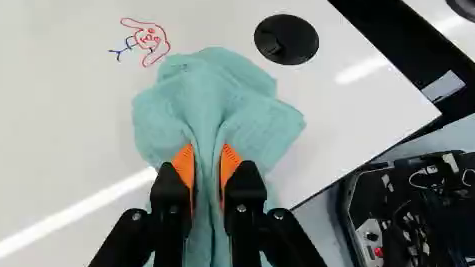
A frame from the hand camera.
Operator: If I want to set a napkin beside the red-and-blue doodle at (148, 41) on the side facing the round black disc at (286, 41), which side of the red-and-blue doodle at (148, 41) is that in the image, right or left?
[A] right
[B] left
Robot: [A] right
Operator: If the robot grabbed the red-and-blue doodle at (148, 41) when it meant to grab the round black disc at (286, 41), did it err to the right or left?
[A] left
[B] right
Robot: [A] left
